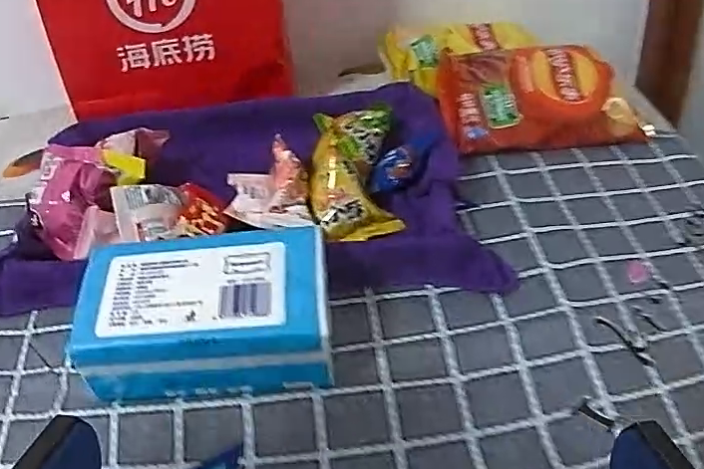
**Question:** To centre the purple cloth at pixel (224, 140) in the photo, should the camera be panned right or left?
A) left
B) right
**Answer:** A) left

**Question:** Pushing the blue snack pack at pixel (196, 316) rightward: does that bring it nearer the image centre?
A) yes
B) no
**Answer:** A) yes

